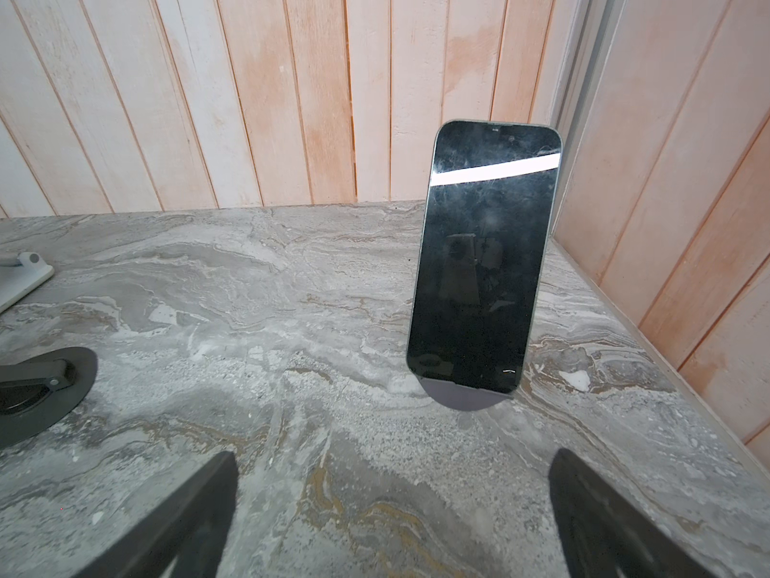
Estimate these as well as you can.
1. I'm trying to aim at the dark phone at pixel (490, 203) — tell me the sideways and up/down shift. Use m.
Right 0.059 metres, then up 0.042 metres.
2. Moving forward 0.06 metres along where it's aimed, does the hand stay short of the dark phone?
Yes.
